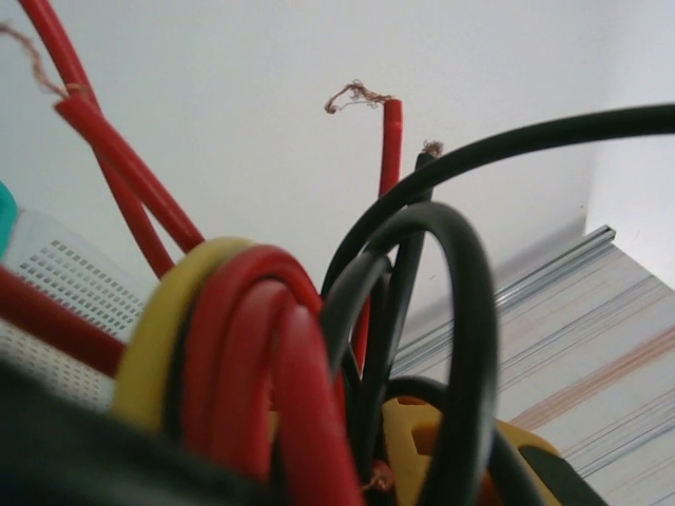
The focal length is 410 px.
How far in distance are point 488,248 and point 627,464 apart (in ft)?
1.53

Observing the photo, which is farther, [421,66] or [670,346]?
[670,346]

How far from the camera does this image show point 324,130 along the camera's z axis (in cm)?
61.0

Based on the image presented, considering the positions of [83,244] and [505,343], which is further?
[505,343]

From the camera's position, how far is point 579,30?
0.66 meters

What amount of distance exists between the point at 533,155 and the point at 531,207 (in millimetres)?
139

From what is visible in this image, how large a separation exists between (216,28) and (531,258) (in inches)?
34.08

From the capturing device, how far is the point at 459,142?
2.336 ft

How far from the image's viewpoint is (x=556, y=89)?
2.334ft

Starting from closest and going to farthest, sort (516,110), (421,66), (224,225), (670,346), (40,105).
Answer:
(40,105), (421,66), (224,225), (516,110), (670,346)

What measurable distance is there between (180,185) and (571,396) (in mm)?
808

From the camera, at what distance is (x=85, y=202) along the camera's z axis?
1.823ft

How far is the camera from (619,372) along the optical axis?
79.1 centimetres

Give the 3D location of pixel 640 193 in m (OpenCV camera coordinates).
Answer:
(0.757, -0.140, 1.001)

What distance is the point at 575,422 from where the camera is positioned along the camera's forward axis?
76.8cm

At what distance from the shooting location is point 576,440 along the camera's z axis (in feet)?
2.46

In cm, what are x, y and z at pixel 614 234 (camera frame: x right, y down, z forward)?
(65.3, -3.7, 94.6)
